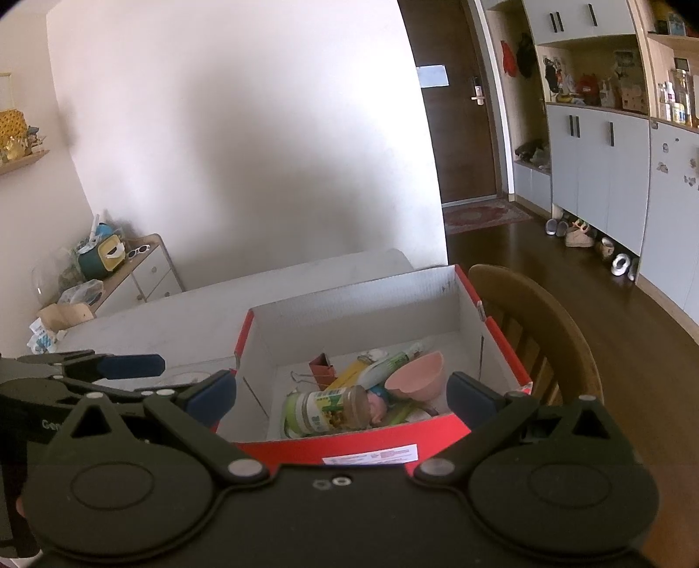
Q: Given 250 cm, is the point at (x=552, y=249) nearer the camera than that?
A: yes
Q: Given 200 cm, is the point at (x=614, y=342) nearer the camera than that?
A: yes
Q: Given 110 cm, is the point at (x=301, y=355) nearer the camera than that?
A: yes
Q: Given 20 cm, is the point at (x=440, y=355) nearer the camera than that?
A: no
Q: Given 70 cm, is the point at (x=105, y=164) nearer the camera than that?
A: no
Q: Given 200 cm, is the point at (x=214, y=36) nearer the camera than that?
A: yes
